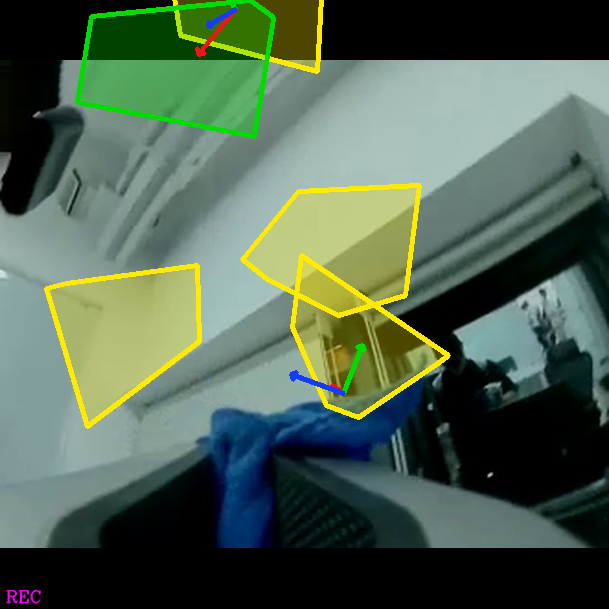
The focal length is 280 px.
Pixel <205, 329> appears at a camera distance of 38.3 inches.
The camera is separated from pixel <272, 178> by 45.8 inches.
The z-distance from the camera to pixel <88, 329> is 53.8 inches.
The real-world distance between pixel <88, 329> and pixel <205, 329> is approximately 39.7 inches.
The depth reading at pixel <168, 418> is 46.4 inches.
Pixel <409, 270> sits 29.4 inches from the camera.
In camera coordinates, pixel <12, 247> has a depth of 43.3 inches.
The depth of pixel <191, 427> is 40.2 inches.
